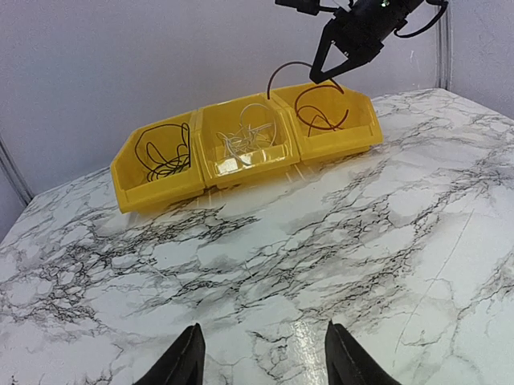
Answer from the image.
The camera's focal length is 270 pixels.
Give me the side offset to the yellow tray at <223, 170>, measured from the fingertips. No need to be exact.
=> 0.05 metres to the left
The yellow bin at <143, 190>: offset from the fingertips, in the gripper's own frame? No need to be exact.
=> 0.15 metres to the left; 0.04 metres down; 0.23 metres forward
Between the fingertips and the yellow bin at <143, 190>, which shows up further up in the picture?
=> The yellow bin at <143, 190>
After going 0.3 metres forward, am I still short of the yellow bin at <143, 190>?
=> No
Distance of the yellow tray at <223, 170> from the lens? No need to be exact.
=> Approximately 0.33 metres
